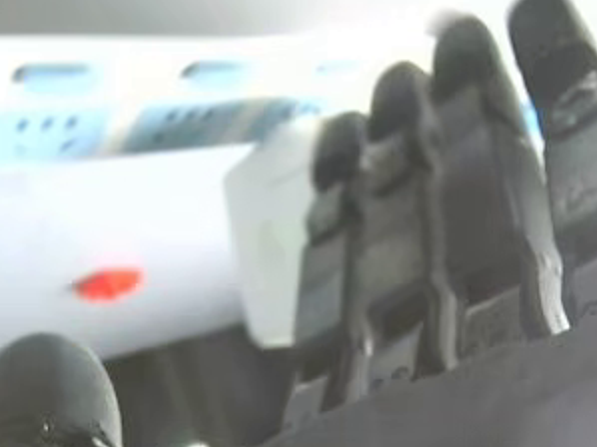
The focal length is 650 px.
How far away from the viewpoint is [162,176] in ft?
1.184

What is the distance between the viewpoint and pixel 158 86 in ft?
0.642

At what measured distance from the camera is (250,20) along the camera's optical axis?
7.39 inches

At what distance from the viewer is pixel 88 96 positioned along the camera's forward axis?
18.8 cm

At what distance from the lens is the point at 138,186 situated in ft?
1.198

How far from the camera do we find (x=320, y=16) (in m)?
0.199

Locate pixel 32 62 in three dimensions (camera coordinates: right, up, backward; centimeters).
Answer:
(-6.2, 3.7, -16.7)

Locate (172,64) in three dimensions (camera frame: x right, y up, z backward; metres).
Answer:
(-0.033, 0.042, -0.186)

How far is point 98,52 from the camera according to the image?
6.72 inches

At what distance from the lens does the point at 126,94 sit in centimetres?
19.4

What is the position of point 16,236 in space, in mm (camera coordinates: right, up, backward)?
(-153, -8, -381)

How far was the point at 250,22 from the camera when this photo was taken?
0.615ft
